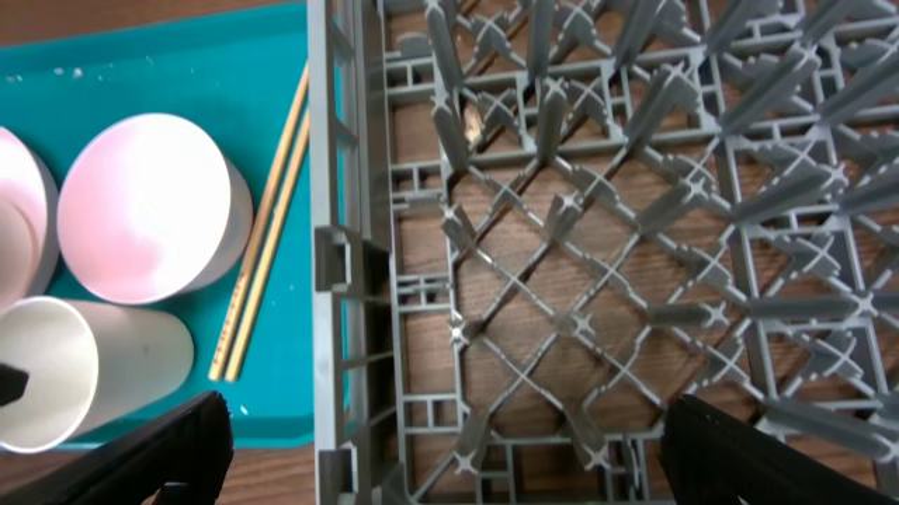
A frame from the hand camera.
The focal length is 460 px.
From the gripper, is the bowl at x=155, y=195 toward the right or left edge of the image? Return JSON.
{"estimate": "left"}

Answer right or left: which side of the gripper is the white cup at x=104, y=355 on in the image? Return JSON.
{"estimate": "left"}

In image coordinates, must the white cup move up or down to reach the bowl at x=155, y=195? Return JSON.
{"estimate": "up"}

